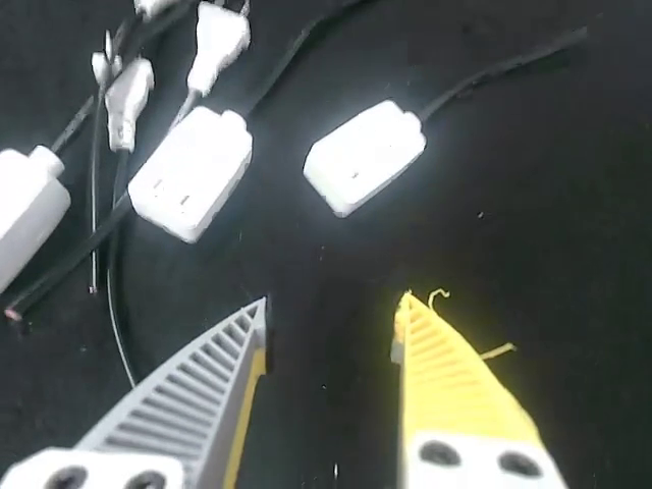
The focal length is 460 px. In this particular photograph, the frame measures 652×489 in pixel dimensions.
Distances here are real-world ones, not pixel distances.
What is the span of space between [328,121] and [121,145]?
0.091m

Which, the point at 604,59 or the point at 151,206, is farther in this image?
the point at 604,59

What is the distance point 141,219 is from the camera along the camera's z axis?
18.9cm

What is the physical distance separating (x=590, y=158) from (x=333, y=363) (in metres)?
0.169

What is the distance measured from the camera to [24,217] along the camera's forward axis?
0.163m

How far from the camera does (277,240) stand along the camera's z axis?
19.7 centimetres

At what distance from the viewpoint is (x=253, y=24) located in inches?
8.96

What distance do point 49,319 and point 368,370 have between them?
0.405 feet

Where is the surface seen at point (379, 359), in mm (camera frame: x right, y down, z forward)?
(26, 49, 189)

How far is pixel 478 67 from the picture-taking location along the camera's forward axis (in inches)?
9.58

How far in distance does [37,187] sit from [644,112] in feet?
0.971

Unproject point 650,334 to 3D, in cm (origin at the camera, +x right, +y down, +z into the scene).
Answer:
(15.4, 4.3, 21.3)

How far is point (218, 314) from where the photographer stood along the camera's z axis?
184mm

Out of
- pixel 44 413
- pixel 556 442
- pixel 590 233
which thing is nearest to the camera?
pixel 44 413

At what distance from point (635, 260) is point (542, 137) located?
0.243 feet

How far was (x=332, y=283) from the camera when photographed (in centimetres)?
19.5

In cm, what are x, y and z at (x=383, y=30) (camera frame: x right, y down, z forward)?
(3.6, -10.9, 24.1)

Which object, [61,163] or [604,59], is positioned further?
[604,59]

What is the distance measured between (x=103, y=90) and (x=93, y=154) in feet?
0.089

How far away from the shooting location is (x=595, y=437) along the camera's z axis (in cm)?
19.4

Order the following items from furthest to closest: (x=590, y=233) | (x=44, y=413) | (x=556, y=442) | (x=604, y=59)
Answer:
(x=604, y=59)
(x=590, y=233)
(x=556, y=442)
(x=44, y=413)

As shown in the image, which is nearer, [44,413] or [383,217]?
[44,413]

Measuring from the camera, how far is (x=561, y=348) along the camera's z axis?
0.204 meters
